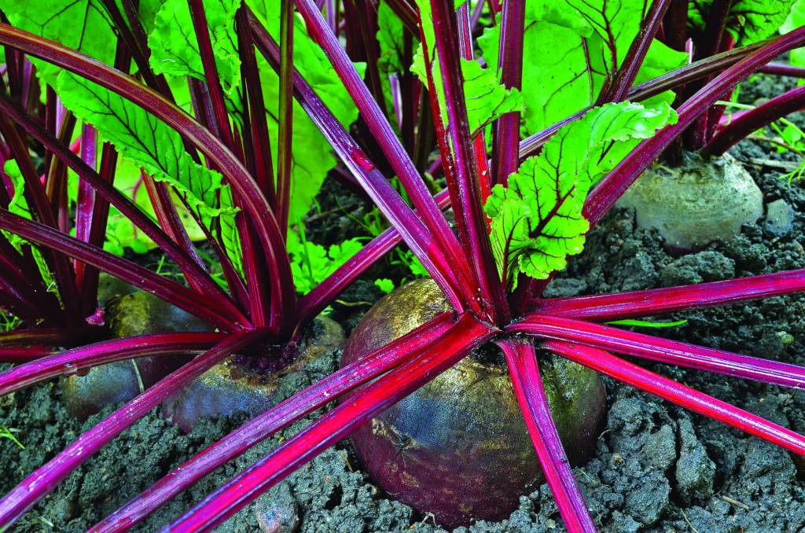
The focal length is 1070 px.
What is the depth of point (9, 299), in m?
0.436
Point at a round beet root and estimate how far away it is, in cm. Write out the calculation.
Location: (464, 422)
Edge pixels: (341, 362), (578, 463)
Span in the image = sqrt((578 - 341)^2 + (463 - 362)^2) = 258 px
Real span: about 9.5 cm
Distance = focal length * real span / span in the image = 1070 * 9.5 / 258 = 39.4 cm
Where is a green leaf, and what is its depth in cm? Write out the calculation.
Location: (563, 188)
Edge pixels: (498, 268), (635, 104)
Span in the image = sqrt((635 - 498)^2 + (268 - 104)^2) = 214 px
Real span: about 7.0 cm
Distance = focal length * real span / span in the image = 1070 * 7.0 / 214 = 35.0 cm
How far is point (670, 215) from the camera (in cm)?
50.8
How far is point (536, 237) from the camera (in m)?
0.362
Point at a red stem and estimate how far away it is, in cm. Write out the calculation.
Location: (368, 177)
Edge pixels: (249, 18), (462, 307)
Span in the image = sqrt((462 - 249)^2 + (307 - 18)^2) = 359 px
Real span: about 13.6 cm
Distance = focal length * real span / span in the image = 1070 * 13.6 / 359 = 40.5 cm
